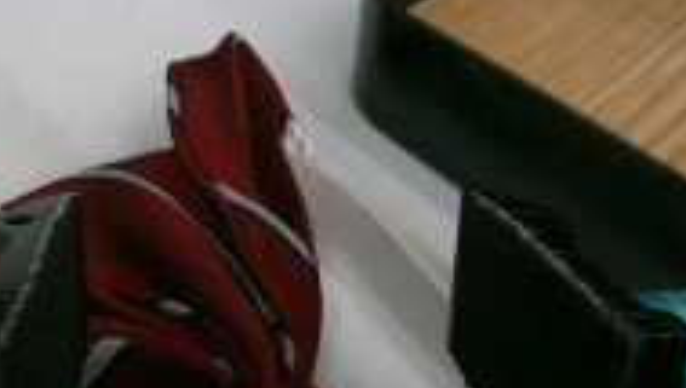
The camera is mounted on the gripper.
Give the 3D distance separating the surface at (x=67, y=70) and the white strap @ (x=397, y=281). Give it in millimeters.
89 mm
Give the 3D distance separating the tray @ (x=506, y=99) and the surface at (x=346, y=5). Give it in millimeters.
71 mm
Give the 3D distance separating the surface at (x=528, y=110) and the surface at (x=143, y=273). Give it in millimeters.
70 mm
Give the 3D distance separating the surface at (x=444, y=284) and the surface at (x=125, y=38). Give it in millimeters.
95 mm
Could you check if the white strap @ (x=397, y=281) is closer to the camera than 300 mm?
yes
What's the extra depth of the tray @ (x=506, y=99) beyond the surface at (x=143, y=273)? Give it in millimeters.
26 mm
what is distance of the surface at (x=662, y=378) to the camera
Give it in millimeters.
68 mm
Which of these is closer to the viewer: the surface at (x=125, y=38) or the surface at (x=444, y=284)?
the surface at (x=444, y=284)
